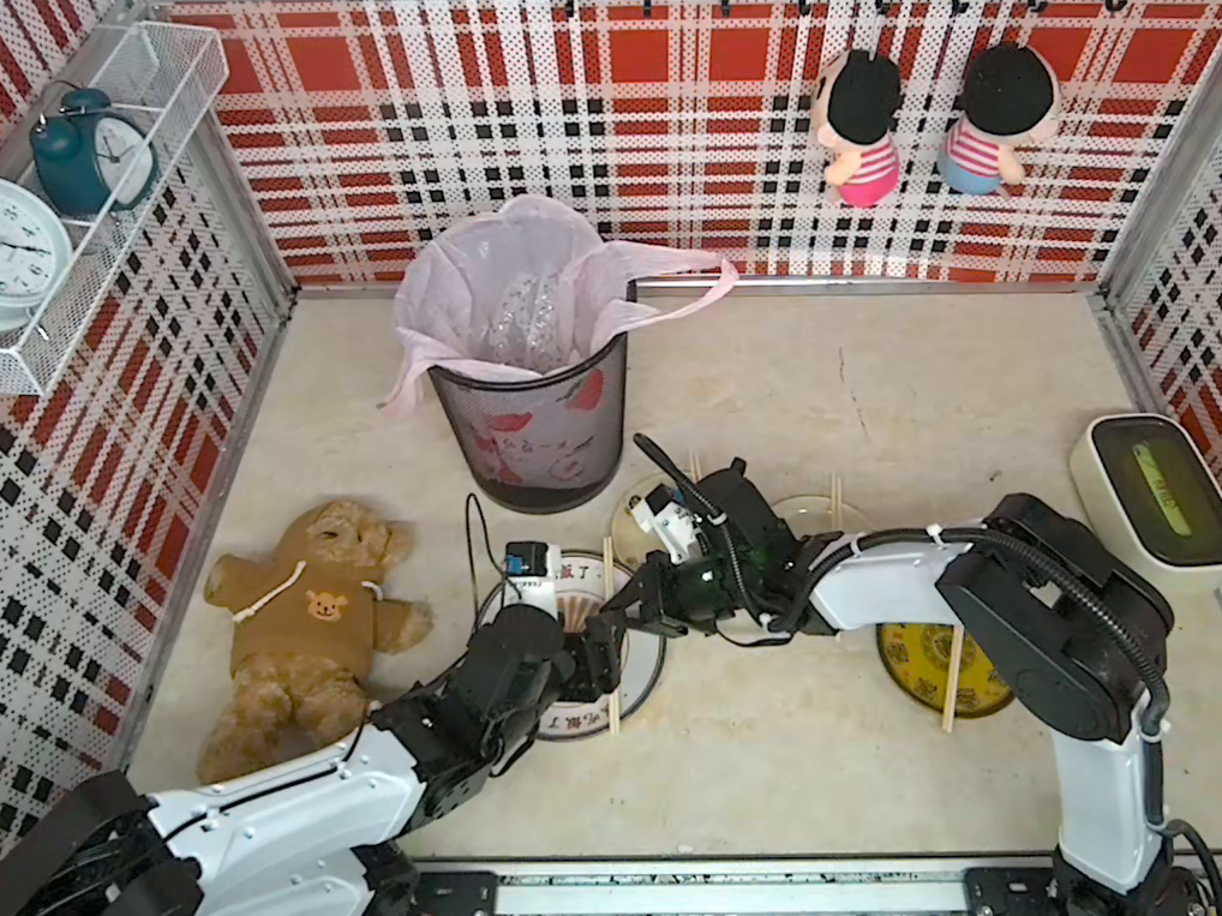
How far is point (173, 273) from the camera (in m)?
1.022
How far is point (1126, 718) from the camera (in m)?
0.519
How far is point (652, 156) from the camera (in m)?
1.139
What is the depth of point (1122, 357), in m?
1.188
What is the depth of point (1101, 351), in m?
1.184
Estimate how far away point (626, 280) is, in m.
0.869
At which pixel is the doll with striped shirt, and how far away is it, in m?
(978, 155), 1.006 m
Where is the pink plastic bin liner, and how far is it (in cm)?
(519, 289), 98.2 cm
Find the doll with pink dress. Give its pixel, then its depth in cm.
(858, 145), 98.8 cm
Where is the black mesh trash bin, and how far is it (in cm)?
(552, 442), 89.3 cm
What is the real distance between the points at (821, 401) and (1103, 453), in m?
0.326
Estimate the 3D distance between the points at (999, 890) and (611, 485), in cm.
54.7
